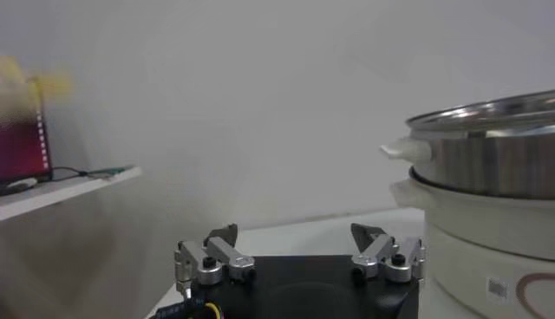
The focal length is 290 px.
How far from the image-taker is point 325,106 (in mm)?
657

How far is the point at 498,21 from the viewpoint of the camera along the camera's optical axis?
0.572 m

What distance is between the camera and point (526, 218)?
24.7 centimetres

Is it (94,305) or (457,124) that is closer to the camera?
(457,124)

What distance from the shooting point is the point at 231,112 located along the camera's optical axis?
27.29 inches

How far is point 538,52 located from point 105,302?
127.7cm

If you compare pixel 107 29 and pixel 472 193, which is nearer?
pixel 472 193

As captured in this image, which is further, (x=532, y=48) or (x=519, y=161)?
(x=532, y=48)

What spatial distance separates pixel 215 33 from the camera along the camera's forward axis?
26.17 inches

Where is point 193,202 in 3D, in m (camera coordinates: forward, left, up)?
(0.752, 0.228, -0.106)

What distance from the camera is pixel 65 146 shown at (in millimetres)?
784

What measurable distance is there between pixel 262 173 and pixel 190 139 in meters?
0.203

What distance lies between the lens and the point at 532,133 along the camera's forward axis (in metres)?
0.230

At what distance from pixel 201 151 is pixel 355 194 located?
397 millimetres

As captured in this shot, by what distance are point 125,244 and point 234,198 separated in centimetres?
36.7

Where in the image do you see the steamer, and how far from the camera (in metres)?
[494,173], 0.258 metres

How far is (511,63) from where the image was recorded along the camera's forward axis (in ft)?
1.912

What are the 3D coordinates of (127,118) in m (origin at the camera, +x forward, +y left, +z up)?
(0.740, 0.398, 0.114)
